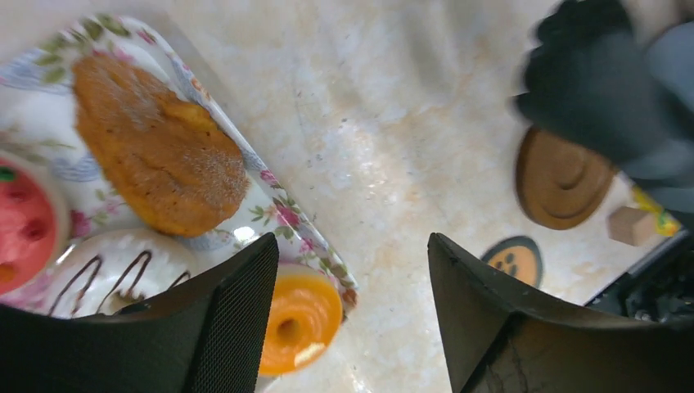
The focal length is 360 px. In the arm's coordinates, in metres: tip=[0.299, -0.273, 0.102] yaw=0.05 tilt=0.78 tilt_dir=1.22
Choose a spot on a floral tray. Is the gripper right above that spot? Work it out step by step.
Floral tray: pixel (39, 135)
Spot straight below the gripper: (306, 207)
Gap right in the picture ≈ -0.130 m
Gap up in the picture ≈ 0.046 m
Picture right, in the arm's axes = (cos(yaw), sin(yaw)) = (cos(0.05), sin(0.05)) = (0.999, 0.050)
Picture up, in the arm's axes = (-sin(yaw), cos(yaw)) = (-0.050, 0.999)
Move = gap right × picture right + gap up × picture up = -0.130 × (0.999, 0.050) + 0.046 × (-0.050, 0.999) = (-0.132, 0.039) m
New position = tip + move = (0.299, -0.273) + (-0.132, 0.039) = (0.167, -0.234) m
Distance to move = √((-0.132)² + 0.039²) = 0.138 m
Lined up (within 0.02 m)? 0.138 ≥ 0.02, so no
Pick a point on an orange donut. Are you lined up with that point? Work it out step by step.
Orange donut: pixel (304, 319)
Spot straight below the gripper: (306, 207)
Gap right in the picture ≈ -0.010 m
Gap up in the picture ≈ -0.060 m
Picture right, in the arm's axes = (cos(yaw), sin(yaw)) = (cos(0.05), sin(0.05)) = (0.999, 0.050)
Picture up, in the arm's axes = (-sin(yaw), cos(yaw)) = (-0.050, 0.999)
Move = gap right × picture right + gap up × picture up = -0.010 × (0.999, 0.050) + (-0.060) × (-0.050, 0.999) = (-0.007, -0.060) m
New position = tip + move = (0.299, -0.273) + (-0.007, -0.060) = (0.292, -0.333) m
Distance to move = √((-0.007)² + (-0.060)²) = 0.060 m
Lined up (within 0.02 m)? 0.060 ≥ 0.02, so no
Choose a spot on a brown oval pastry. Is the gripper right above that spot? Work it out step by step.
Brown oval pastry: pixel (169, 159)
Spot straight below the gripper: (306, 207)
Gap right in the picture ≈ -0.072 m
Gap up in the picture ≈ 0.034 m
Picture right, in the arm's axes = (cos(yaw), sin(yaw)) = (cos(0.05), sin(0.05)) = (0.999, 0.050)
Picture up, in the arm's axes = (-sin(yaw), cos(yaw)) = (-0.050, 0.999)
Move = gap right × picture right + gap up × picture up = -0.072 × (0.999, 0.050) + 0.034 × (-0.050, 0.999) = (-0.074, 0.030) m
New position = tip + move = (0.299, -0.273) + (-0.074, 0.030) = (0.225, -0.243) m
Distance to move = √((-0.074)² + 0.030²) = 0.080 m
Lined up (within 0.02 m)? 0.080 ≥ 0.02, so no
